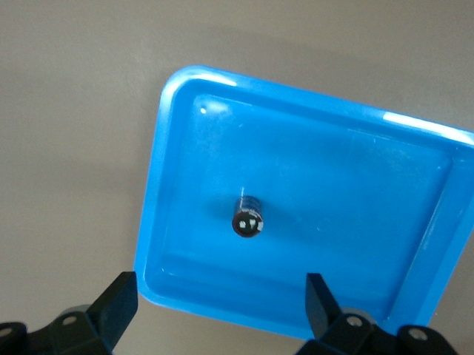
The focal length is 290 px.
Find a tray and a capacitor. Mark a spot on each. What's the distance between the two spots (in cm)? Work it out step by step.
Tray: pixel (171, 96), depth ≈ 26.9 cm
Capacitor: pixel (249, 219), depth ≈ 27.6 cm
Gap in the image plane ≈ 13.7 cm
Depth gap = 27.6 − 26.9 = 0.7 cm
Distance = √(gap in the image plane² + depth gap²) = √(13.7² + 0.7²) = 13.7 cm
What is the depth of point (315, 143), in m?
0.303
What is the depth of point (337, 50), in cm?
28.2
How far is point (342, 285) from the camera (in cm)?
34.2
